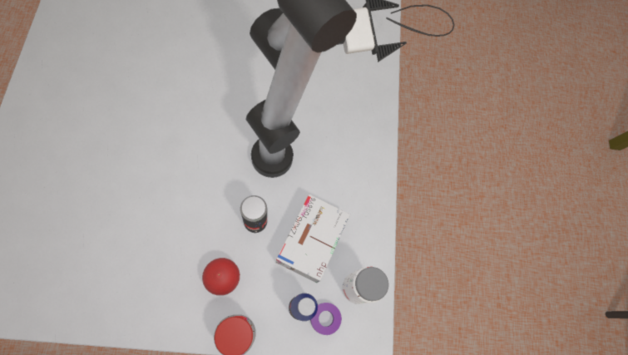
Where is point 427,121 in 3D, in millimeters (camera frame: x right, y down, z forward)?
(515, -251, 1850)

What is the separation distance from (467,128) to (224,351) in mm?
1498

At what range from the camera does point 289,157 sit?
957mm

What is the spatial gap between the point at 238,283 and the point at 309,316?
0.591 ft

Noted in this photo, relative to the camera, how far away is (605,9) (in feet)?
7.14

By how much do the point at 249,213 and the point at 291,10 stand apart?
1.333 feet

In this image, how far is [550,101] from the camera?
1.96 metres

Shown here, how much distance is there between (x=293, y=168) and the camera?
98.7 centimetres

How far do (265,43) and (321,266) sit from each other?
45.2cm

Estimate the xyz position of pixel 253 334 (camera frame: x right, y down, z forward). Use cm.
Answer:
(-11.6, 30.0, 79.1)

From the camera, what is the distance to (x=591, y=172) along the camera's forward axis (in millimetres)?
1859

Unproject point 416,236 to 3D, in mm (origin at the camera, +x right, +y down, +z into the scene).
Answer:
(418, 242, 1679)

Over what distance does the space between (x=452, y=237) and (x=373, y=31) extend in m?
1.17

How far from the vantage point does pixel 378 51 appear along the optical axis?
0.76 m

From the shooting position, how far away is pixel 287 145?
83.3 centimetres

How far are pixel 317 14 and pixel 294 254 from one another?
50.3cm

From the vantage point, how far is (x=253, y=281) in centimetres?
89.8

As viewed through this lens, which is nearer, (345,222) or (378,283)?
(378,283)

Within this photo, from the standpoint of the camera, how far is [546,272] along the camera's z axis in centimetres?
169.0
